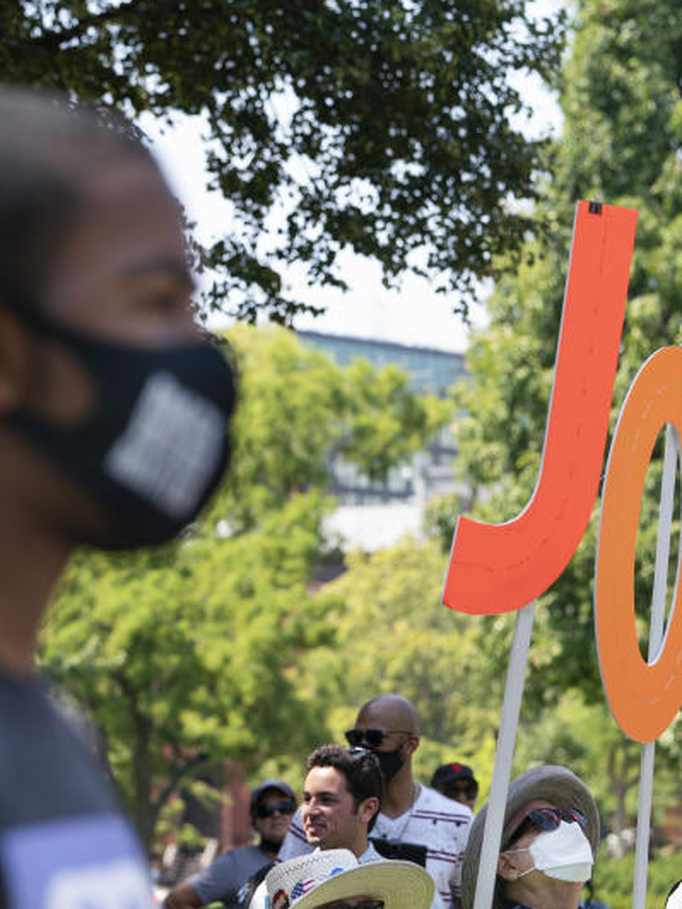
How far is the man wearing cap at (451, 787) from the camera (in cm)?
928.1
